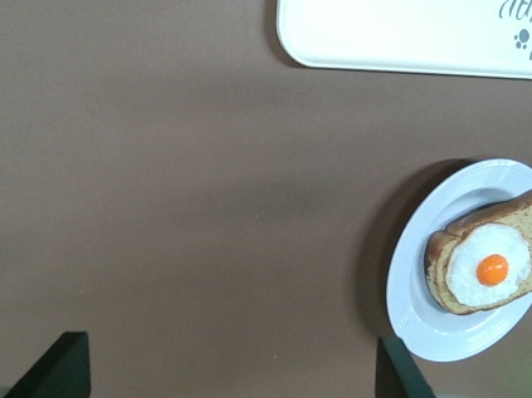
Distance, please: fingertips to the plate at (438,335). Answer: My estimate: 39.9 cm.
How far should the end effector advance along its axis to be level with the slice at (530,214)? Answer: 31.8 cm forward.
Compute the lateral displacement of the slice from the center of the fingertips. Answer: 27.3 cm right.
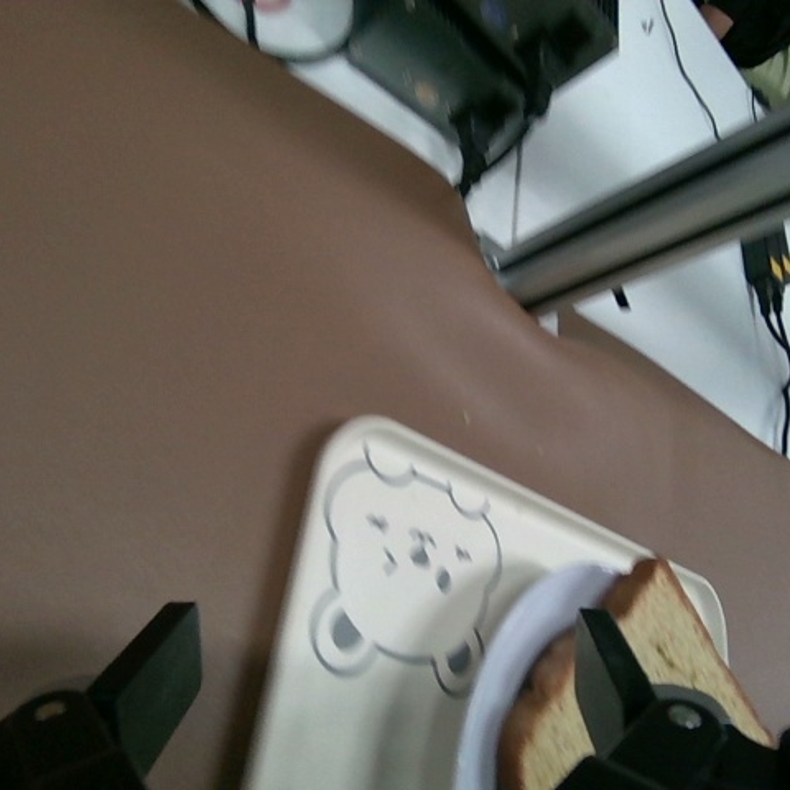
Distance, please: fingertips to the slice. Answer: My estimate: 14.4 cm.
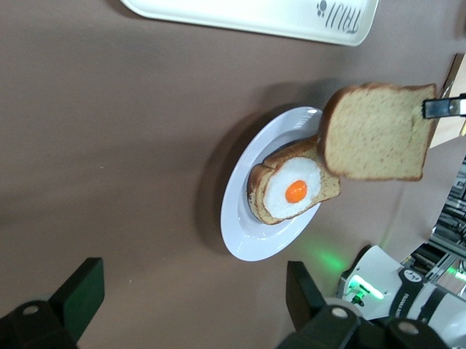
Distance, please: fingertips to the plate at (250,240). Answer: My estimate: 25.9 cm.
